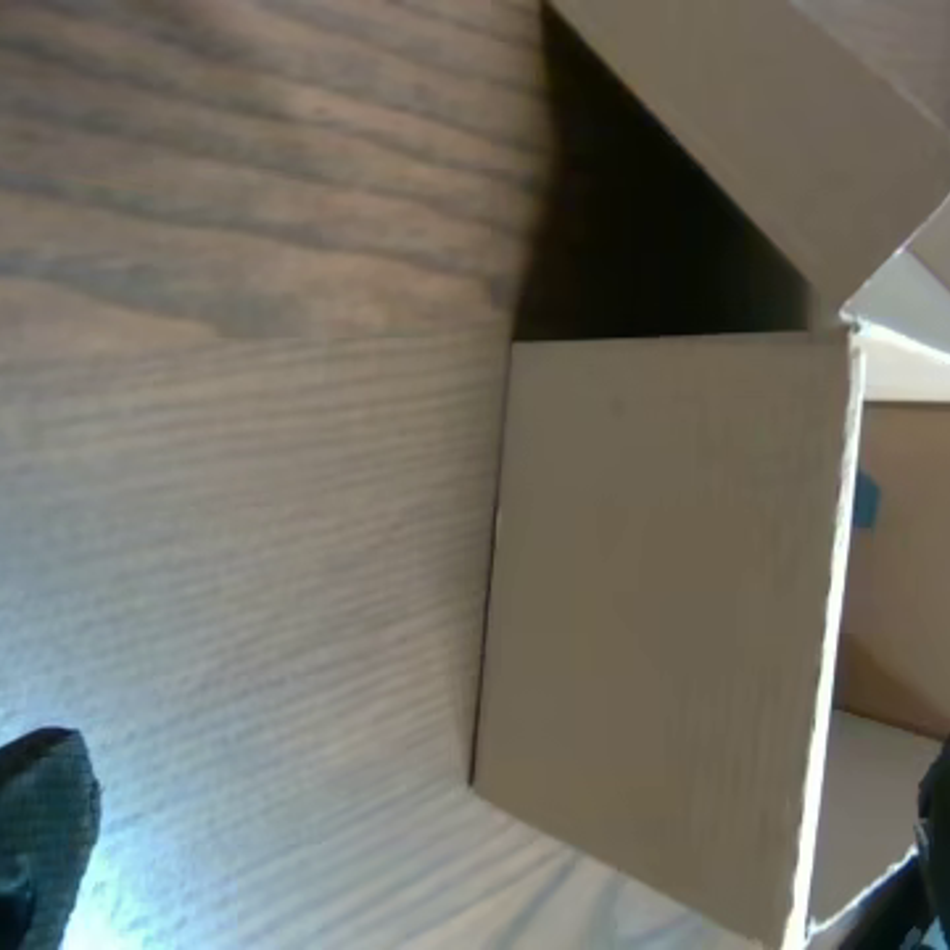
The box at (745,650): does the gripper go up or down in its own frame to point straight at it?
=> Down.
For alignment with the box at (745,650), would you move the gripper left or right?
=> Right.
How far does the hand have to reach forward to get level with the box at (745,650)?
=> About 8.4 cm.
